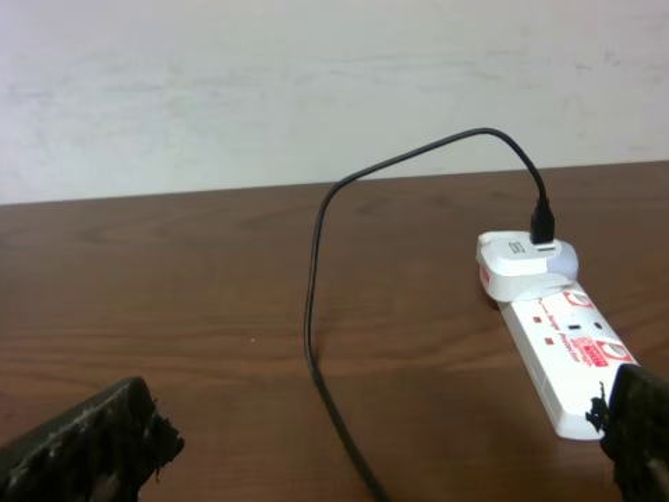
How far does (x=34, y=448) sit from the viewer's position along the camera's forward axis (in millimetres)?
68

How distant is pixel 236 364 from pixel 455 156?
1.337ft

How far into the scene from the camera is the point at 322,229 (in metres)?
0.503

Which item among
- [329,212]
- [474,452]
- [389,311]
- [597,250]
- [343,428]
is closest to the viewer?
[474,452]

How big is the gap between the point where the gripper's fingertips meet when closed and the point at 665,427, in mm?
54

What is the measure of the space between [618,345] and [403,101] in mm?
389

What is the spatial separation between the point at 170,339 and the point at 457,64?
43.9 cm

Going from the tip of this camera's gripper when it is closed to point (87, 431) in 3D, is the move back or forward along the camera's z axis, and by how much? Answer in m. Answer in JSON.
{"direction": "back", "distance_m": 0.019}

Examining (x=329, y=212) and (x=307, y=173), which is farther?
(x=307, y=173)

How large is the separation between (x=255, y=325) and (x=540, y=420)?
222 mm

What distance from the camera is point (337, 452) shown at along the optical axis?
26.7 cm

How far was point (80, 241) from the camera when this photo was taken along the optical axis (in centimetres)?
54.2

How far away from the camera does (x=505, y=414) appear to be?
0.273 meters

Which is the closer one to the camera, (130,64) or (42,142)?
(130,64)

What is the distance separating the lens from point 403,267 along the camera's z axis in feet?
1.381

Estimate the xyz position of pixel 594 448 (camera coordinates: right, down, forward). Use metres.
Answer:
(0.148, 0.113, 0.245)

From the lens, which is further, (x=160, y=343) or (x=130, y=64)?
(x=130, y=64)

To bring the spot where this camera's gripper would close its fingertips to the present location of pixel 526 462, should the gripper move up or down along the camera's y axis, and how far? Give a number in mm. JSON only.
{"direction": "down", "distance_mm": 84}

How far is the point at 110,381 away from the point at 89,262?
200 mm

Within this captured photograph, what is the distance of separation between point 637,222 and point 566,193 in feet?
0.295

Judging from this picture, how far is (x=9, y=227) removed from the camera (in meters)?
0.597

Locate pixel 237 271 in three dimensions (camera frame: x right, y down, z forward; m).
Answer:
(-0.093, 0.020, 0.450)

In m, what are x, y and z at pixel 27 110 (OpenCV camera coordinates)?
(-0.380, -0.174, 0.590)

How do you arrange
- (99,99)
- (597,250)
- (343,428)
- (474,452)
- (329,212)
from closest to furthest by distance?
(474,452), (343,428), (597,250), (329,212), (99,99)

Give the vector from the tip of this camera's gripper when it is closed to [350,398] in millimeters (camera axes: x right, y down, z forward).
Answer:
(4, 63, 206)

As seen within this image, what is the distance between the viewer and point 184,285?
17.29 inches

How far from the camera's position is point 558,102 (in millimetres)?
554
